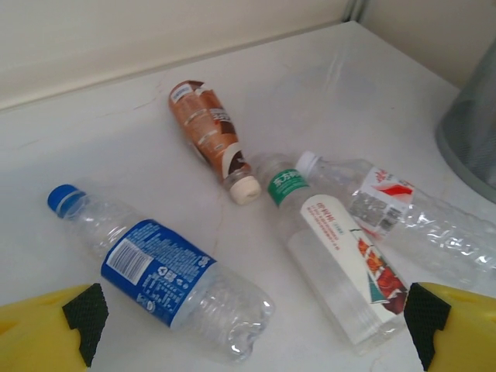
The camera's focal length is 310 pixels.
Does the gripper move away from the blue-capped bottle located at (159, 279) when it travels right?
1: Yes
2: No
1

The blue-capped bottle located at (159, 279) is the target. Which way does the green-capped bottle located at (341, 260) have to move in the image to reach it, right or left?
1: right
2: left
2

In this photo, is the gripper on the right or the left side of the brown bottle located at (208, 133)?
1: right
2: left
1

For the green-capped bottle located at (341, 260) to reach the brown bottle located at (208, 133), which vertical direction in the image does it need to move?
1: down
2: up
2

